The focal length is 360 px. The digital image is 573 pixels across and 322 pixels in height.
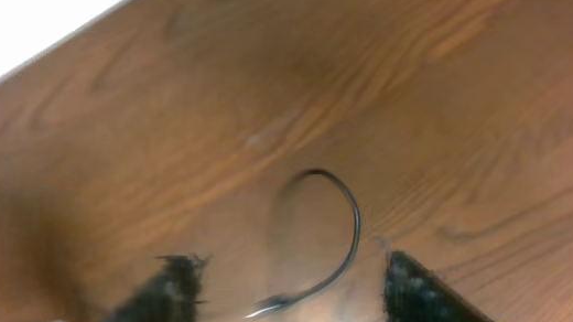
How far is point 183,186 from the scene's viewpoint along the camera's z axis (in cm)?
48.4

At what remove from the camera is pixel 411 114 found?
1.562 ft

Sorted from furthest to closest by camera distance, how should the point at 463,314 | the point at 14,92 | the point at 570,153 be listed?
the point at 14,92, the point at 570,153, the point at 463,314

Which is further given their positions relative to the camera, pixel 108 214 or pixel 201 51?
pixel 201 51

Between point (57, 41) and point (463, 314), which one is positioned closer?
point (463, 314)

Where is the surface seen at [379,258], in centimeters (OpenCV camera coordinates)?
(11.5, 12.0, 44.3)

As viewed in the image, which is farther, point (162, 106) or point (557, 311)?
point (162, 106)

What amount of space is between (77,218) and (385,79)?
46.4cm

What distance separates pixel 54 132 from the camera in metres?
0.519

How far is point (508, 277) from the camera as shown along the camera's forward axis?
16.73 inches

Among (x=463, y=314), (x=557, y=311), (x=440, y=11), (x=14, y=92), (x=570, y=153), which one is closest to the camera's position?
(x=463, y=314)

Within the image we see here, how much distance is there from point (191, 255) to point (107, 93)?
10.67 inches

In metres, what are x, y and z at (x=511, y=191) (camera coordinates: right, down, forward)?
(0.280, 0.038, 0.444)

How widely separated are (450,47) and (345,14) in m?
0.153

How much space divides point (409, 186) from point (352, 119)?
0.115 metres

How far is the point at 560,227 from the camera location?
0.431 m

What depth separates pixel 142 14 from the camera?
546 mm

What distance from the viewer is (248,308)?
44.5 centimetres

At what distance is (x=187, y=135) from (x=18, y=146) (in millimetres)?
260

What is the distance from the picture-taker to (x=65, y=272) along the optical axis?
0.474m

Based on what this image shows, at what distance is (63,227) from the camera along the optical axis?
48.8cm

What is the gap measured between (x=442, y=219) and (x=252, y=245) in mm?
240

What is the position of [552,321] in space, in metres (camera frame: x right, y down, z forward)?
(0.306, 0.184, 0.411)
